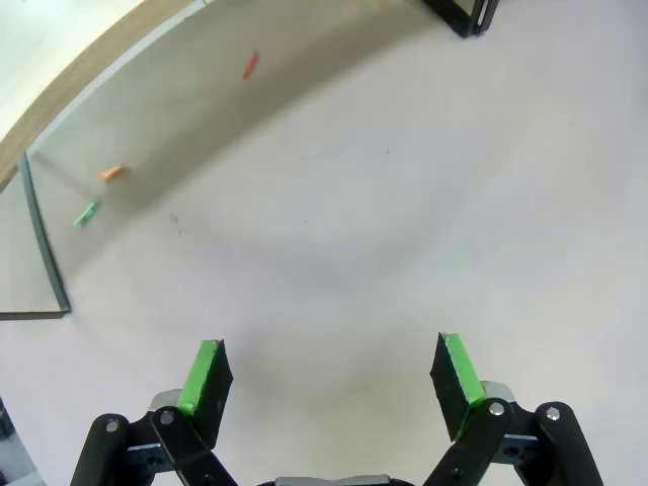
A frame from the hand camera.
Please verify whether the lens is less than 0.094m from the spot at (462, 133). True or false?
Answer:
false
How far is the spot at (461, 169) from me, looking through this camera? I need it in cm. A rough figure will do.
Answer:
23cm or so.
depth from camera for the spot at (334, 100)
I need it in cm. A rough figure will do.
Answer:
The camera is 25cm from the spot at (334, 100).
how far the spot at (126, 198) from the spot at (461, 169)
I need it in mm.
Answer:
Just about 251mm.
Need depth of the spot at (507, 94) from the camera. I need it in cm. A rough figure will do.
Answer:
That's 23cm.
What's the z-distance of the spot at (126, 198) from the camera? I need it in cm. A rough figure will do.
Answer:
That's 26cm.
